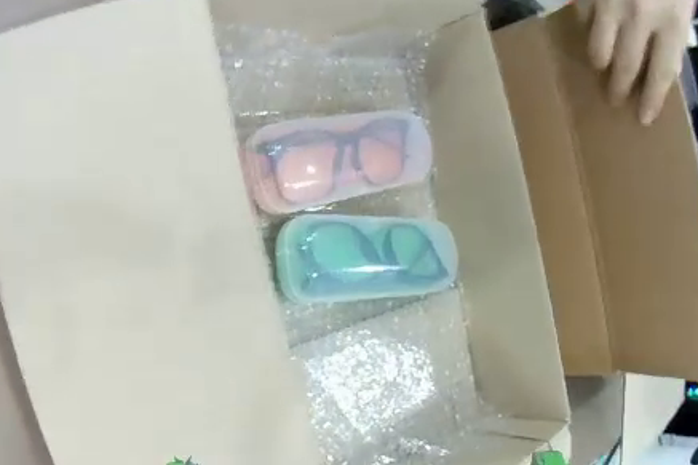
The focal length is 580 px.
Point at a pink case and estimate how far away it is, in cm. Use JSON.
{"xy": [305, 162], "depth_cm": 38.7}
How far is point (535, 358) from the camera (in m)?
0.465
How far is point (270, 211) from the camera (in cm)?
38.1
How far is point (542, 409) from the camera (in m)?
0.471
